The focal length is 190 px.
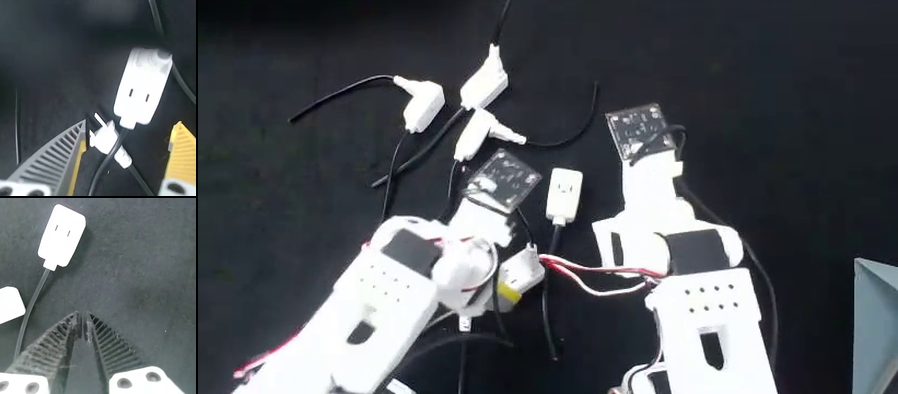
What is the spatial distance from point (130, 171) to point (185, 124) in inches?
2.38

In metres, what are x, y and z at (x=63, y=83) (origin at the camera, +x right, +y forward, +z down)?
(-0.028, 0.156, -0.012)

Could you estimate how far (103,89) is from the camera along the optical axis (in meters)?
0.155

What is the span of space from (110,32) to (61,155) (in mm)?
98

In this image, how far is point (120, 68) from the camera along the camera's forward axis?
15.1 cm

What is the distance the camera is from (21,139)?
0.546ft

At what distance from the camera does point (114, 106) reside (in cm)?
13.6

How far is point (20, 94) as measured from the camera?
160 millimetres

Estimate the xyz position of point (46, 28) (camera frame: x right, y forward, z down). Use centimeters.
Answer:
(-4.0, 15.0, -5.4)

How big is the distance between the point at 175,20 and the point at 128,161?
117 millimetres

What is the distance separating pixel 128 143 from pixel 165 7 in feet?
0.358

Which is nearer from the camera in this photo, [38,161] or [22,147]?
[38,161]

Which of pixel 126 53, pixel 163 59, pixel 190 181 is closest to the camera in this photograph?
pixel 190 181

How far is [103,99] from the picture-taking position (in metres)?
0.156

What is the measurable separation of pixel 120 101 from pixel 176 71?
53 mm

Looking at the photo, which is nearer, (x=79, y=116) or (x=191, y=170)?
(x=191, y=170)

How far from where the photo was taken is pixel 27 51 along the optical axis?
0.153m

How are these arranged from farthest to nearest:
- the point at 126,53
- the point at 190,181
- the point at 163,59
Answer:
the point at 126,53, the point at 163,59, the point at 190,181

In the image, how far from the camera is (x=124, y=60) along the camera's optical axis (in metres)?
0.150

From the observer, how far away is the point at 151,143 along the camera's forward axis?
16.0 cm

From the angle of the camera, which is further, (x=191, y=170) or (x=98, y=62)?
(x=98, y=62)

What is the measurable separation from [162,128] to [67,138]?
85mm

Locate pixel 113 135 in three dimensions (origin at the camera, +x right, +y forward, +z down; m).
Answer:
(0.012, 0.154, 0.030)
